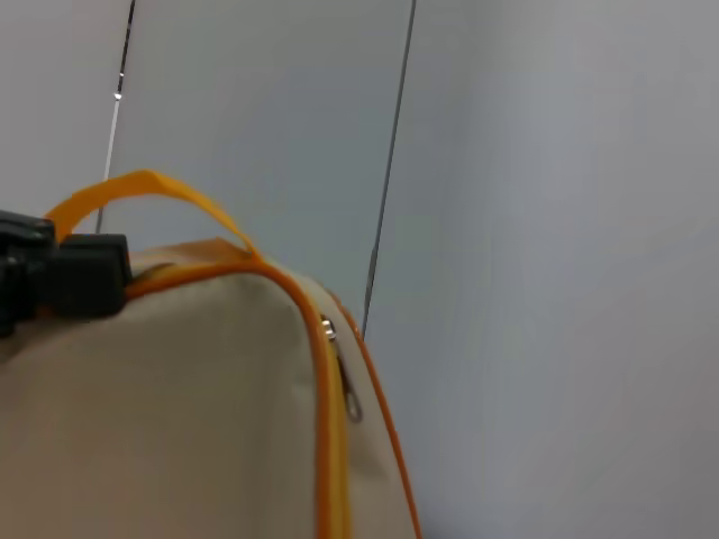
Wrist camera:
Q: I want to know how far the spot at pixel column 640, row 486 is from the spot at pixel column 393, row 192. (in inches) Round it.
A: 11 in
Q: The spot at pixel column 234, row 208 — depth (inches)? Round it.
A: 27 in
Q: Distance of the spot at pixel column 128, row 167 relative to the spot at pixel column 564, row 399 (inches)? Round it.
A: 22 in
